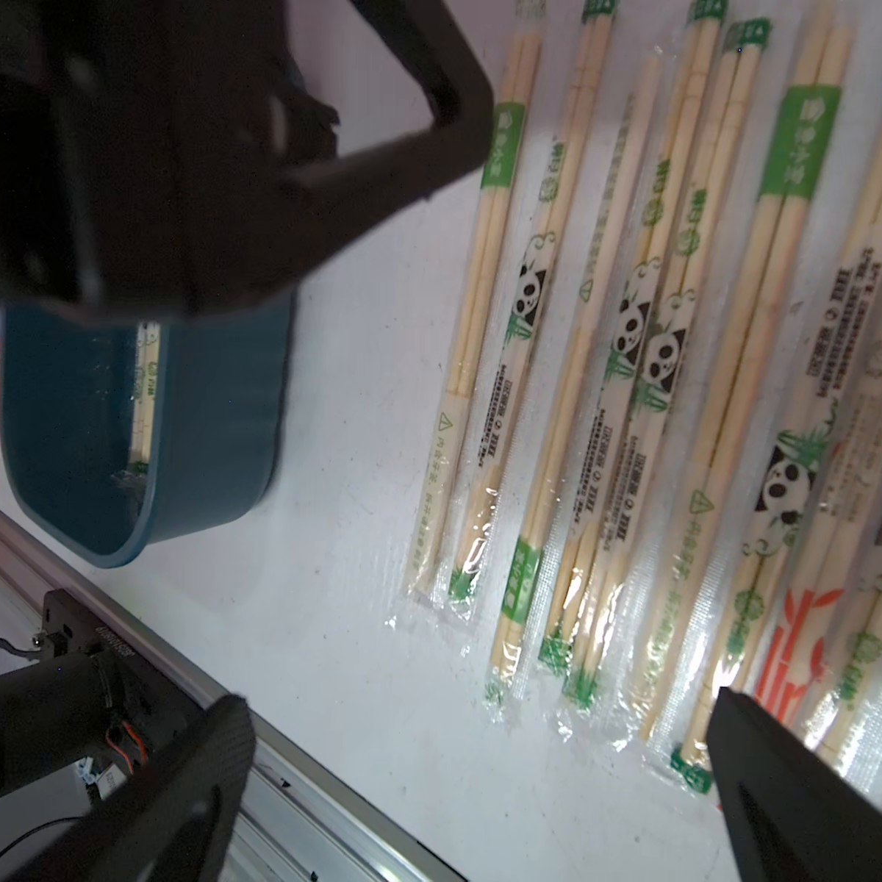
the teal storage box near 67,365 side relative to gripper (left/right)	Left
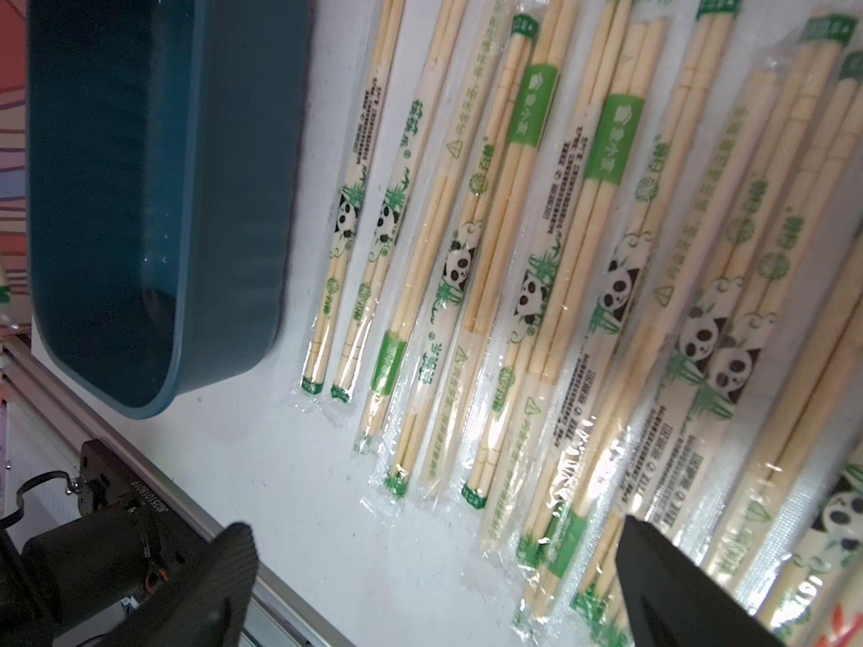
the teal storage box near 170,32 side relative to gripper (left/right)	Left
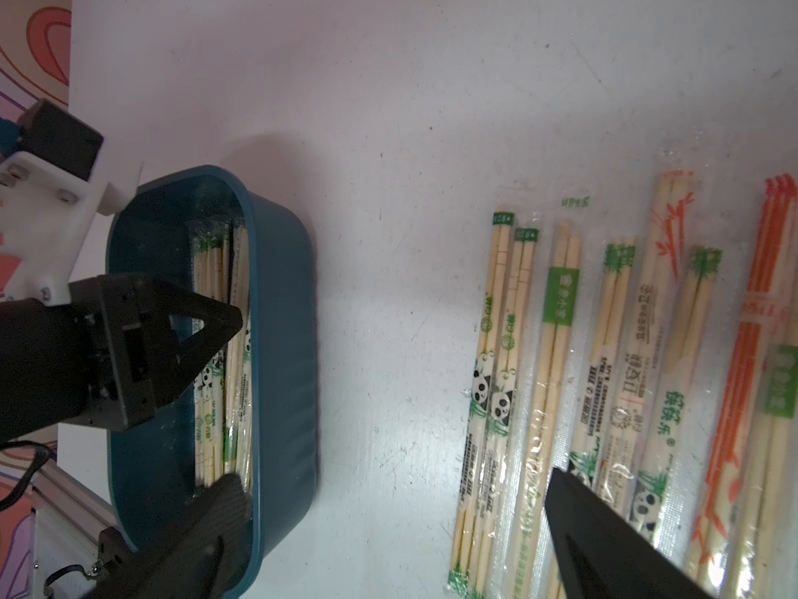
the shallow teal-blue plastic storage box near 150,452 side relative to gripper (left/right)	Left
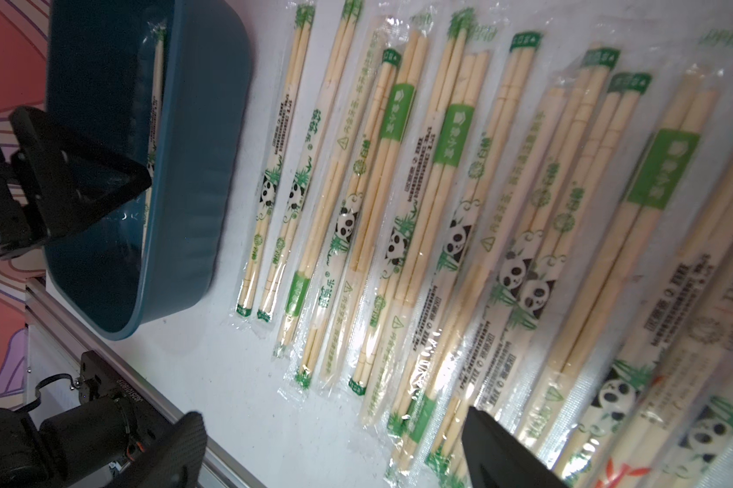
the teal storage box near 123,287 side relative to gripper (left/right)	Left
